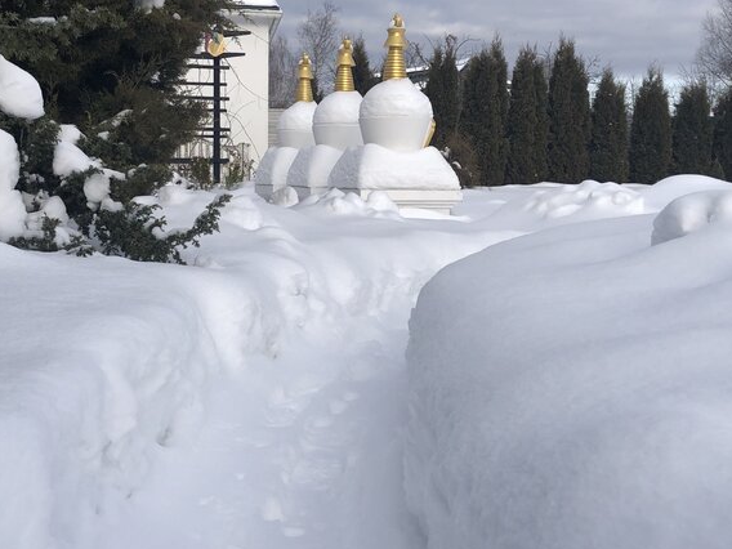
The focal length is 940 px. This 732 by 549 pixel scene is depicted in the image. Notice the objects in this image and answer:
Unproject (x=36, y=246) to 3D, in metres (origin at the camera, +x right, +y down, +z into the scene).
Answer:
(-1.78, -0.15, 5.06)

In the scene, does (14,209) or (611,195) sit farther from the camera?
(611,195)

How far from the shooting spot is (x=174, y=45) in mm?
6863

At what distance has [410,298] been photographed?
750 centimetres

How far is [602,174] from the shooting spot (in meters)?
19.1

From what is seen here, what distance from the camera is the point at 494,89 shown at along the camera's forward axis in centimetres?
1820

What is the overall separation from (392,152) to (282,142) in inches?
147

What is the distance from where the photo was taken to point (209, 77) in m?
17.6

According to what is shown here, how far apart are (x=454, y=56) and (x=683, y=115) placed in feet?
18.3

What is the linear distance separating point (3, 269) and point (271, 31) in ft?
49.8

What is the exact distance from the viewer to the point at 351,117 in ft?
44.6

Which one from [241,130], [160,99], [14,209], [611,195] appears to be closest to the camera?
[14,209]

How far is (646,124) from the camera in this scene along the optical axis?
19.7m

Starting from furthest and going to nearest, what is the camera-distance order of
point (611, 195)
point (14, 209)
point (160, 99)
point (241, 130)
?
point (241, 130), point (611, 195), point (160, 99), point (14, 209)

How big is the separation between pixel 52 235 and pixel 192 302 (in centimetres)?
104

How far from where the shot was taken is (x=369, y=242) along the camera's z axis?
26.4 ft

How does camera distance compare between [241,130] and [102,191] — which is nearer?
[102,191]

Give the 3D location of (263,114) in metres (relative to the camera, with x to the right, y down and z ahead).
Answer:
(-2.05, -3.22, 18.75)

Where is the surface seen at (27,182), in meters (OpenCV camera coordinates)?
(-1.91, -0.52, 5.29)

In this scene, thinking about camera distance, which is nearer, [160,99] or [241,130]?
[160,99]

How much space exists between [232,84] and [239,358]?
45.7 ft

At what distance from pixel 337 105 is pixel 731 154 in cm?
1089

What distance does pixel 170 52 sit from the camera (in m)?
6.99
